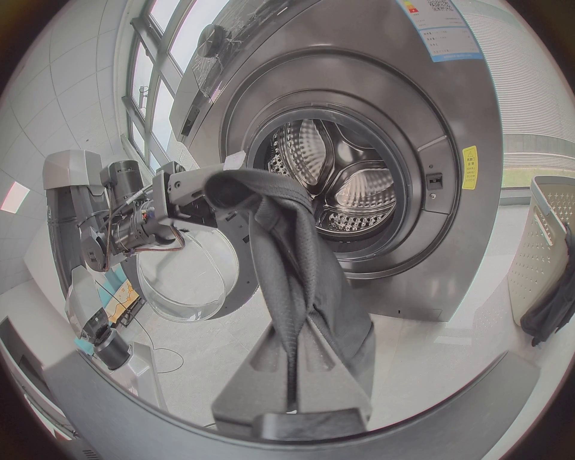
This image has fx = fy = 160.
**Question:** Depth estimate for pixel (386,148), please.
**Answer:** 161 millimeters

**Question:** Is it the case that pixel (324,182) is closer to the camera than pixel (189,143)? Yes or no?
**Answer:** no

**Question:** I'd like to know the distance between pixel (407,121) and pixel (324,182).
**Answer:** 447 millimeters

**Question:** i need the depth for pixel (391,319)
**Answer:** 415 millimeters

